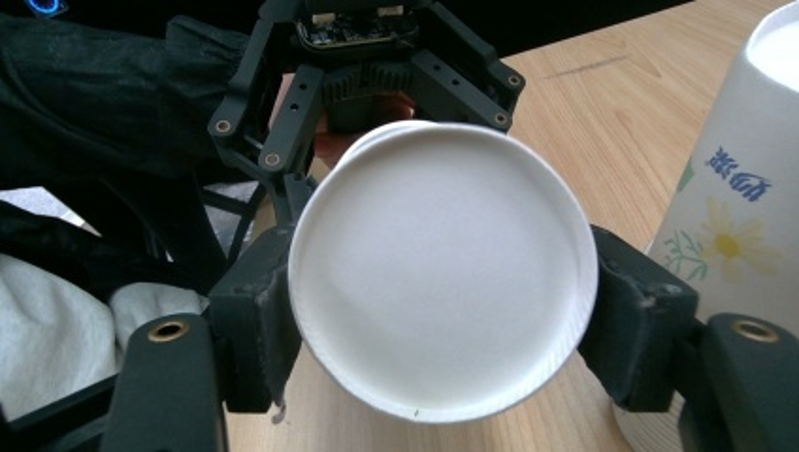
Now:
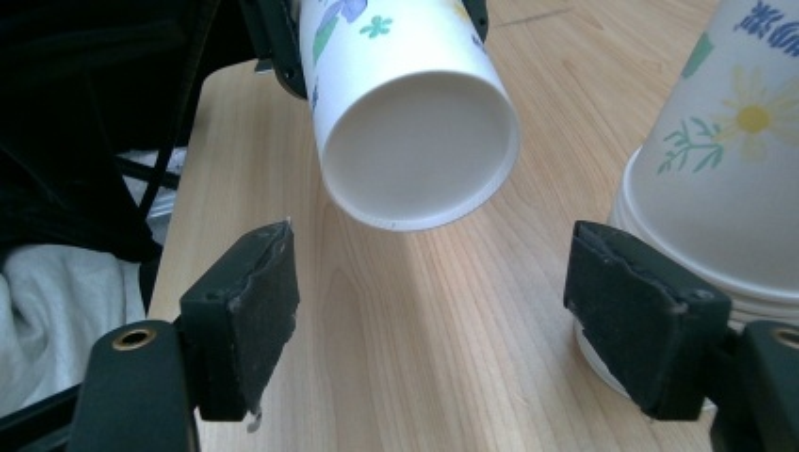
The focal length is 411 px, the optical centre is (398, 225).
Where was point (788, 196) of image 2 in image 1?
[771, 318]
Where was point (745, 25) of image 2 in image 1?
[712, 164]
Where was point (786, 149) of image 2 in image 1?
[759, 277]
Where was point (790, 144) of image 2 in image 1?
[762, 273]
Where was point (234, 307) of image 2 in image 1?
on the gripper
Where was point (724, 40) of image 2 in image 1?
[700, 170]
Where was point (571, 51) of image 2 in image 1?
[625, 101]
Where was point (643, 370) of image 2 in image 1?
on the gripper
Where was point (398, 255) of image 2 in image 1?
hidden
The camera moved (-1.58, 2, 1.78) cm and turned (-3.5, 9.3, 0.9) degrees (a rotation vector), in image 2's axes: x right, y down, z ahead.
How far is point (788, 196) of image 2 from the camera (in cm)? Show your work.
In image 1: (771, 318)
Lens distortion: small
Without the rotation = (771, 318) rotated by (3.5, -9.3, -0.9) degrees = (662, 278)
Shift in x = 662 − 788 = -126 px
Pixels from centre = 662 − 398 = 264 px
Depth = (focal length × move right − pixels from centre × move ahead) ÷ shift = (411 × (-1.58) − 264 × 1.78) ÷ (-126) = (-649.38 − 469.92) ÷ (-126) = -1119.3 ÷ (-126) = 8.9 cm
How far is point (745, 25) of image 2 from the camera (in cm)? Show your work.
In image 1: (712, 164)
Lens distortion: small
Without the rotation = (712, 164) rotated by (3.5, -9.3, -0.9) degrees = (619, 141)
Shift in x = 619 − 745 = -126 px
Pixels from centre = 619 − 398 = 221 px
Depth = (focal length × move right − pixels from centre × move ahead) ÷ shift = (411 × (-1.58) − 221 × 1.78) ÷ (-126) = (-649.38 − 393.38) ÷ (-126) = -1042.76 ÷ (-126) = 8.3 cm
